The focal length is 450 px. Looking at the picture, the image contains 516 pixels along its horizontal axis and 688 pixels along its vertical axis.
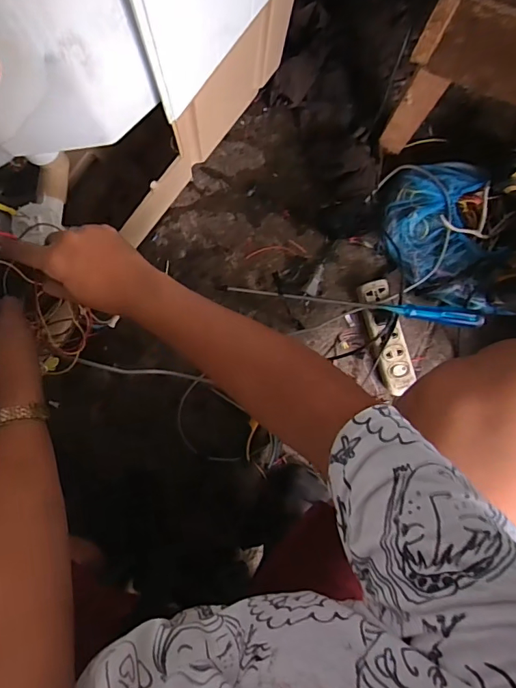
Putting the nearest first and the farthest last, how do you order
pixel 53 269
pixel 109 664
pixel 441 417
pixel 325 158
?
pixel 109 664
pixel 53 269
pixel 441 417
pixel 325 158

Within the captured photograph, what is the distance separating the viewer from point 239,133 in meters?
0.736

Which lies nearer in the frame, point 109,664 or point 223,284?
point 109,664

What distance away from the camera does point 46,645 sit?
286 millimetres

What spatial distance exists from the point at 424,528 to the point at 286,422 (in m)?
0.127

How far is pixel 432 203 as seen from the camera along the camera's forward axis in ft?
2.279

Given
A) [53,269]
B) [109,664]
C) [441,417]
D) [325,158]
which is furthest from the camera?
[325,158]

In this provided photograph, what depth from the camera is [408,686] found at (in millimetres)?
227

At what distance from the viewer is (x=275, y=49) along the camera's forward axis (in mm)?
606

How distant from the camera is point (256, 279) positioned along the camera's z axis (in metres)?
0.735

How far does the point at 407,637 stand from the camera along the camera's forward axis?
25.3 centimetres

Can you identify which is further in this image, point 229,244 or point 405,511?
point 229,244

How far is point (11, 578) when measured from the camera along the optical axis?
29.9 centimetres

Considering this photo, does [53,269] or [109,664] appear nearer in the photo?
[109,664]

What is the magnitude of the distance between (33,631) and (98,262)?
0.957 ft

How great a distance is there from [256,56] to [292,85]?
0.416ft

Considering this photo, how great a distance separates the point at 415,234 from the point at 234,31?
38.8 centimetres

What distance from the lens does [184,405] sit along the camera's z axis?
2.341 feet

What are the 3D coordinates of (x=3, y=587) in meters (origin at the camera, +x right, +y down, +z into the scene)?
(-0.179, 0.171, 0.292)

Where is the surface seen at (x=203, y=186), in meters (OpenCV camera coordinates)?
(-0.091, -0.252, 0.731)

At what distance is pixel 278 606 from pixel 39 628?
167 millimetres

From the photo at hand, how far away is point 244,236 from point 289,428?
0.446 metres

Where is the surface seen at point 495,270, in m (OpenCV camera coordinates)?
(0.327, -0.100, 0.663)
